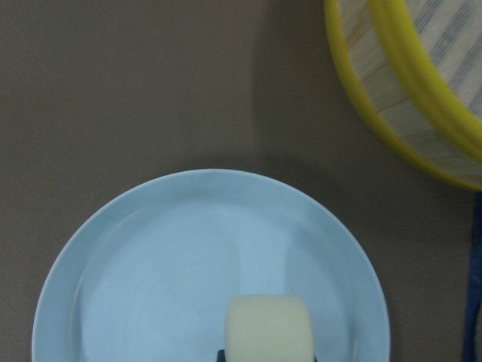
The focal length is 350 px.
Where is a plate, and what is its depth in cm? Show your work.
Pixel: (166, 257)
Endpoints: (53, 265), (371, 265)
Apparent size = 371 - 53 = 318 px
Real size ≈ 16.2 cm
Distance = focal length × real size / apparent size = 350 × 16.2 / 318 = 17.8 cm
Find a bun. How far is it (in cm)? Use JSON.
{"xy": [270, 329], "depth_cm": 13.1}
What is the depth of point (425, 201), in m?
0.202
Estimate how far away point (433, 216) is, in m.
0.202
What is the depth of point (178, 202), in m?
0.193
